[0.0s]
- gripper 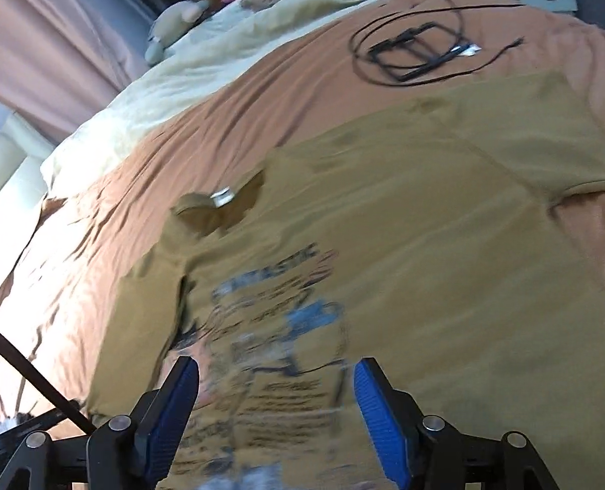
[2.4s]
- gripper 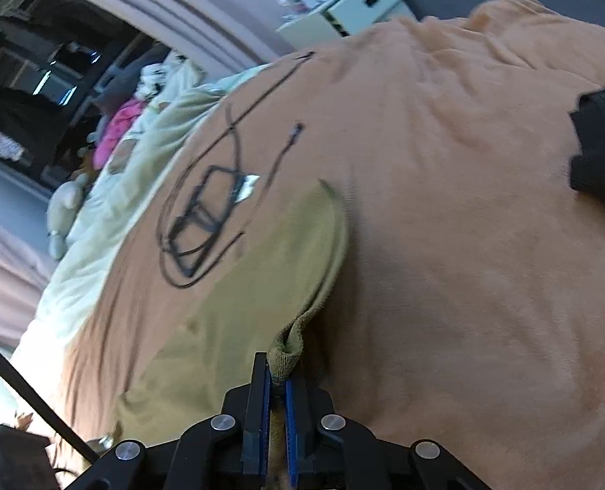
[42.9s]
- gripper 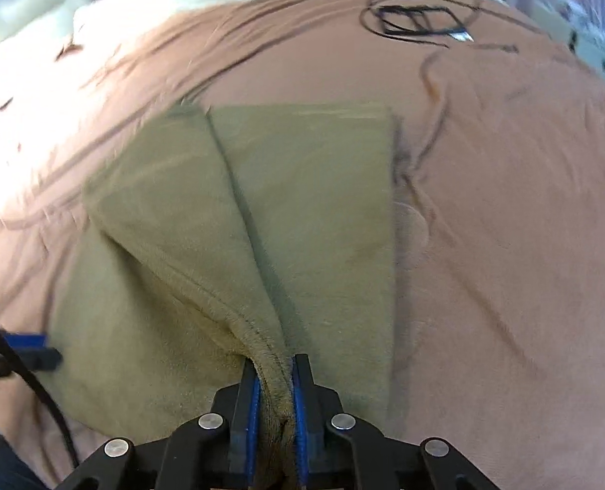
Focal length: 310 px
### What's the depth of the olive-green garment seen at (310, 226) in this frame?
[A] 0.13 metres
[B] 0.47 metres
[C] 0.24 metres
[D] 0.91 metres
[C]

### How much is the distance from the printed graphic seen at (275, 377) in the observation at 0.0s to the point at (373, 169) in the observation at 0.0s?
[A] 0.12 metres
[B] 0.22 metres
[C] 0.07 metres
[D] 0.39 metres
[B]

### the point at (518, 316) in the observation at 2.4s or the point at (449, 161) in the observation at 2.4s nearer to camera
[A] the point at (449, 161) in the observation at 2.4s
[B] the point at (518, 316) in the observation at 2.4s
[B]

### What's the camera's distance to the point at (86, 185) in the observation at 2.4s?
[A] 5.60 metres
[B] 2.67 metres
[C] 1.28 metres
[C]

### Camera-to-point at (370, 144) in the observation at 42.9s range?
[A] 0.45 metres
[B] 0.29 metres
[B]

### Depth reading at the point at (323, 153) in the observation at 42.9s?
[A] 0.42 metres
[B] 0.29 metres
[B]

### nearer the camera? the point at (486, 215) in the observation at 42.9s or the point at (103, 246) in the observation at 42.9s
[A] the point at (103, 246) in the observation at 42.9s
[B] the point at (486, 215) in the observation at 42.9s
[B]

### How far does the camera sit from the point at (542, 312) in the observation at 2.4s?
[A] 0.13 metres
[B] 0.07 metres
[A]

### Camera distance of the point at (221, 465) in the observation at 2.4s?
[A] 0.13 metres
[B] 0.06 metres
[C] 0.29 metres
[B]

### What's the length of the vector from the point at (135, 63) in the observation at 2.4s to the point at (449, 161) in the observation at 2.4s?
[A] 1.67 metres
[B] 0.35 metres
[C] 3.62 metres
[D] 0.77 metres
[A]

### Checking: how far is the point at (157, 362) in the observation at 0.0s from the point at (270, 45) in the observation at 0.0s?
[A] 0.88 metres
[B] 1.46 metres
[A]

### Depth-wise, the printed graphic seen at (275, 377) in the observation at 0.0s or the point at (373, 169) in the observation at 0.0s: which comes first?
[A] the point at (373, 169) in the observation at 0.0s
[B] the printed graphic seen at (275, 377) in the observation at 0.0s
[B]

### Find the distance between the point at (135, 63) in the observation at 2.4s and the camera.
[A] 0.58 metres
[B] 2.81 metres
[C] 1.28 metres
[C]

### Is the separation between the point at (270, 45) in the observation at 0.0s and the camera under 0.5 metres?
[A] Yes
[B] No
[B]

